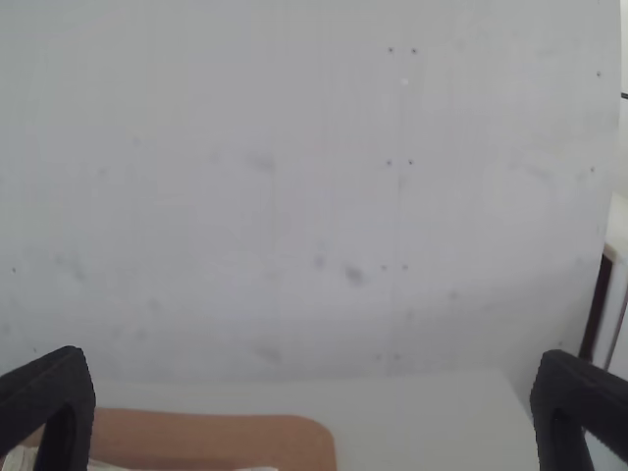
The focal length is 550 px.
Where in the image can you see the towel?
(20,459)

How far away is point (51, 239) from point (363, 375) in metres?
0.55

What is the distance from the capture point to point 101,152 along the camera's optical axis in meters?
0.69

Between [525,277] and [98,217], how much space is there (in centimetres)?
66.1

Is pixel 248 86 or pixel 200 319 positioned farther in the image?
pixel 200 319

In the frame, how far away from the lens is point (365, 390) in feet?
1.69

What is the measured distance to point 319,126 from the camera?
69.8 centimetres

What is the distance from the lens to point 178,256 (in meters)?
0.76

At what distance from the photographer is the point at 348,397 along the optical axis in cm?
50.4

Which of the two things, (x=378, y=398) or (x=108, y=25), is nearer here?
(x=378, y=398)

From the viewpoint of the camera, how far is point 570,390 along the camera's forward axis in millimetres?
82

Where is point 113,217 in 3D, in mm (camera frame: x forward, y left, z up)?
(733, 302, 44)

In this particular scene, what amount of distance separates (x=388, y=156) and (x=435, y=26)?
0.638ft

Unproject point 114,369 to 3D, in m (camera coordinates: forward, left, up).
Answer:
(0.834, 0.350, -0.206)

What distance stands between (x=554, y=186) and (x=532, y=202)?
4.6cm

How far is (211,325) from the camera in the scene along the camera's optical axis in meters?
0.81

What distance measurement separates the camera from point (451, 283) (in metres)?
0.80

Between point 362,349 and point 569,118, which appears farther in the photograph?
point 362,349
